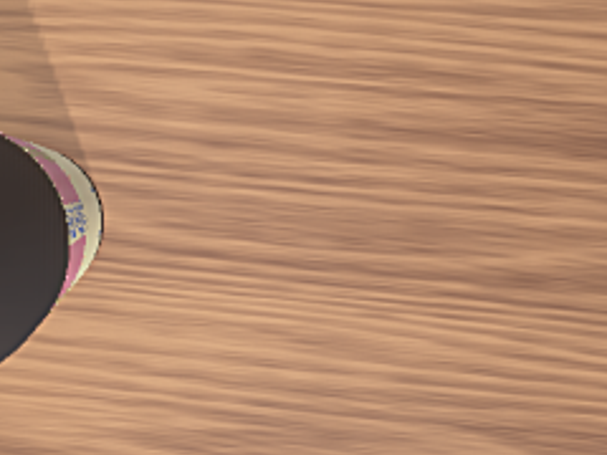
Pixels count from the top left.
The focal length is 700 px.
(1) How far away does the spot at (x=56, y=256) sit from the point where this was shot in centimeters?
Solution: 15.8 cm.
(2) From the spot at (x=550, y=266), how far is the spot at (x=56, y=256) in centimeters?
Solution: 24.0 cm.
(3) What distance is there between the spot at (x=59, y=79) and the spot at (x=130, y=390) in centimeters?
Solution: 14.0 cm.
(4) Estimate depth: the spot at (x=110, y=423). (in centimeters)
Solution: 30.0 cm.
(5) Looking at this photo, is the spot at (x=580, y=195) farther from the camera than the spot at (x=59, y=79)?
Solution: Yes.
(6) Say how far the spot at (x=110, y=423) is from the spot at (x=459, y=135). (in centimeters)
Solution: 19.7 cm.
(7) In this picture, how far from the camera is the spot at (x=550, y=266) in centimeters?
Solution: 33.6 cm.
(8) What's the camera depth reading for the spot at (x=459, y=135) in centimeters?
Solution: 32.4 cm.
